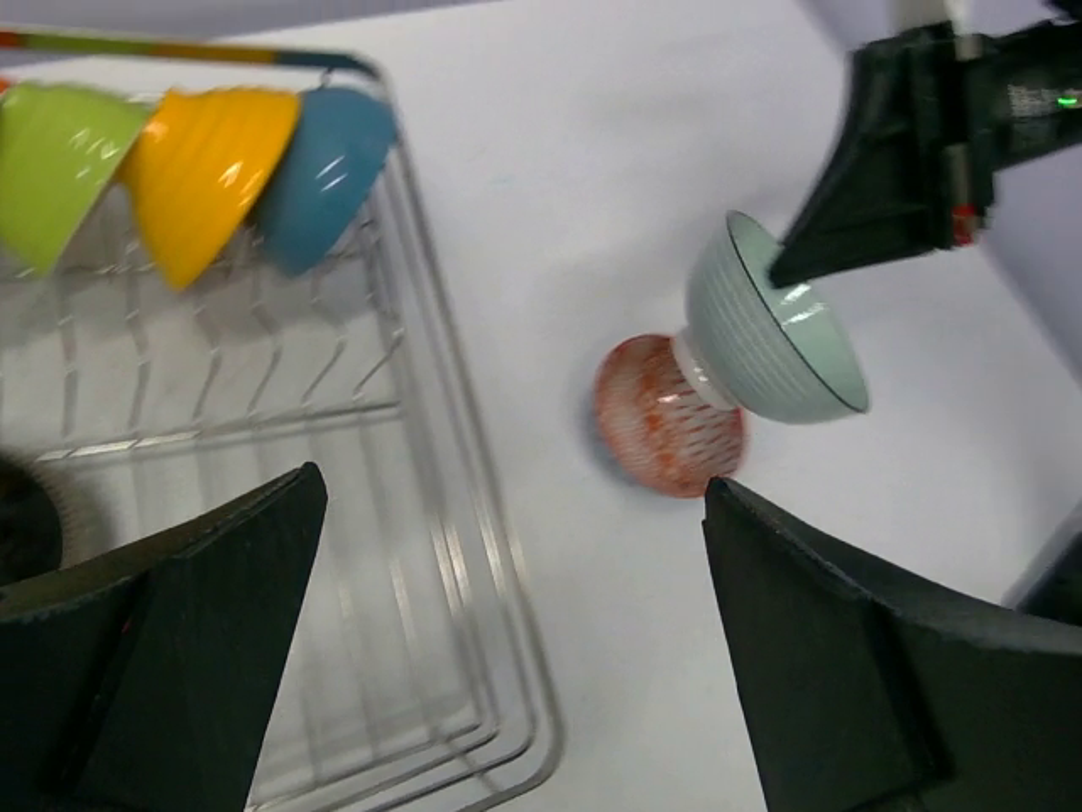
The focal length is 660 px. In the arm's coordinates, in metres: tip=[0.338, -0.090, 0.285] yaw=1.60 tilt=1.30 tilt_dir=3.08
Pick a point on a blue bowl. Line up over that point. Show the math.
Blue bowl: at (328, 170)
Going straight down, the gripper lands at: (375, 613)
Offset right in the picture ≈ -0.060 m
Offset up in the picture ≈ 0.202 m
Picture right, in the arm's axes = (cos(yaw), sin(yaw)) = (cos(1.60), sin(1.60)) = (-0.029, 1.000)
Picture up, in the arm's axes = (-sin(yaw), cos(yaw)) = (-1.000, -0.029)
Move = offset right × picture right + offset up × picture up = -0.060 × (-0.029, 1.000) + 0.202 × (-1.000, -0.029) = (-0.200, -0.066) m
Target = tip + move = (0.338, -0.090) + (-0.200, -0.066) = (0.138, -0.156) m
Distance to move = √((-0.200)² + (-0.066)²) = 0.211 m
Lined up to begin with (within 0.02 m)? 0.211 ≥ 0.02, so no
